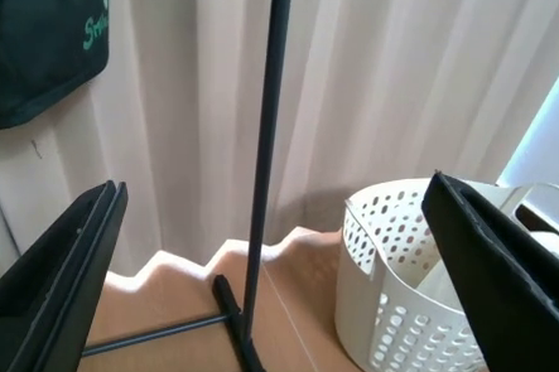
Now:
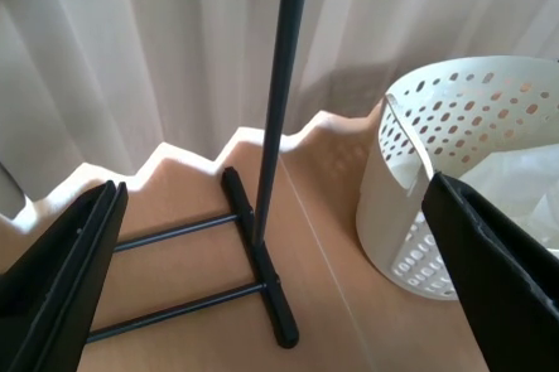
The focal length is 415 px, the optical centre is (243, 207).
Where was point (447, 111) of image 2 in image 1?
[402, 223]
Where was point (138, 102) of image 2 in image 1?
[144, 214]
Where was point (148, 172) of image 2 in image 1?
[146, 274]
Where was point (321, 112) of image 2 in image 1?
[297, 228]
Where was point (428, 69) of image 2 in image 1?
[379, 187]
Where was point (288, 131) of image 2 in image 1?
[269, 242]
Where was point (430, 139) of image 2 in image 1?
[393, 248]
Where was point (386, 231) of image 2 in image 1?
[359, 321]
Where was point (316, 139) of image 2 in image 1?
[295, 251]
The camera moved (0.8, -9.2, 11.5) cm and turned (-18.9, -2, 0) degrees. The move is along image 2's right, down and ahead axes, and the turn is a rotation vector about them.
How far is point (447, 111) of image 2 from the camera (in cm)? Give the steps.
Match in image 1: (402, 223)
Lens distortion: small
With the camera's turn undone = (402, 223) rotated by (18.9, 2, 0) degrees = (426, 82)
Parallax in y = 82 - 111 = -29 px
Pixels from centre = 82 - 207 = -125 px
Depth = (focal length · move down - pixels from centre · move ahead) / parallax = (415 · (-9.2) - (-125) · 11.5) / (-29) = (-3818 - (-1437.5)) / (-29) = -2380.5 / (-29) = 82.1 cm
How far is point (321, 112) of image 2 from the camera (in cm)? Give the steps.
Match in image 1: (297, 228)
Lens distortion: small
With the camera's turn undone = (297, 228) rotated by (18.9, 2, 0) degrees = (314, 88)
Parallax in y = 88 - 112 = -24 px
Pixels from centre = 88 - 207 = -119 px
Depth = (focal length · move down - pixels from centre · move ahead) / parallax = (415 · (-9.2) - (-119) · 11.5) / (-24) = (-3818 - (-1368.5)) / (-24) = -2449.5 / (-24) = 102.1 cm
